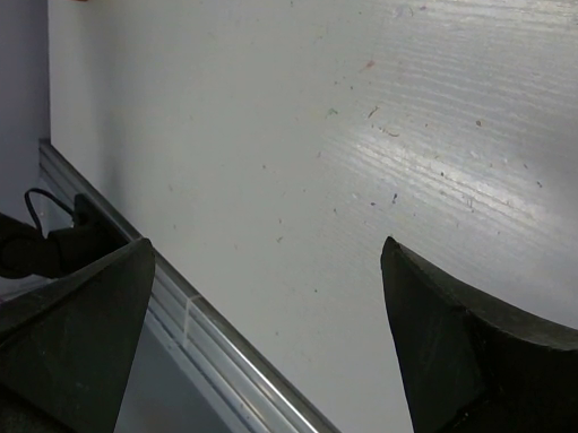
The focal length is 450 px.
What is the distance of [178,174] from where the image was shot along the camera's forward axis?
1.425ft

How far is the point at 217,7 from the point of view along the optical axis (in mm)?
346

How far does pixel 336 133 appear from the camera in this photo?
0.921 feet

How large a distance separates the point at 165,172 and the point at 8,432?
0.395 m

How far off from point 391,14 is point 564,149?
113mm

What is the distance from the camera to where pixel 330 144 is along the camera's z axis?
0.285 meters

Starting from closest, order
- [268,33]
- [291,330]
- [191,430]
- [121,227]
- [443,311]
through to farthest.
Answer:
[443,311] < [268,33] < [291,330] < [191,430] < [121,227]

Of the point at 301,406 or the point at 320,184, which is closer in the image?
the point at 320,184

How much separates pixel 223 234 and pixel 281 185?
0.303ft

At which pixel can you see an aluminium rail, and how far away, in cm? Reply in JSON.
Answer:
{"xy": [239, 369], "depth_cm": 40.3}

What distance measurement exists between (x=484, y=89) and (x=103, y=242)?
0.493 m

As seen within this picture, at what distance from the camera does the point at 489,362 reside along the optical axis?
2.81 inches

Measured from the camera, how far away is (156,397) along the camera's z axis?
22.04 inches

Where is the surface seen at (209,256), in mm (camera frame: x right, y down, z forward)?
(-74, 37, 415)

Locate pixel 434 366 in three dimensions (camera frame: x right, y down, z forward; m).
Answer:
(0.031, 0.032, 0.097)

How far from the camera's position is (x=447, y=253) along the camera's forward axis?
0.784ft

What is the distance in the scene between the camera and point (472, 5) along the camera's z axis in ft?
0.676
